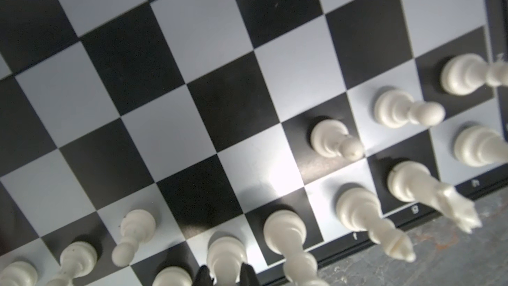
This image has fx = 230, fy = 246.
<question>What translation, sideways and vertical only, points the jaws at the board at (122, 70)? [cm]</question>
<answer>left by 4.2 centimetres, then up by 6.9 centimetres</answer>
<question>What advance is still needed to bring the fingertips level with the board at (122, 70)? [cm]</question>
<answer>about 3.9 centimetres</answer>
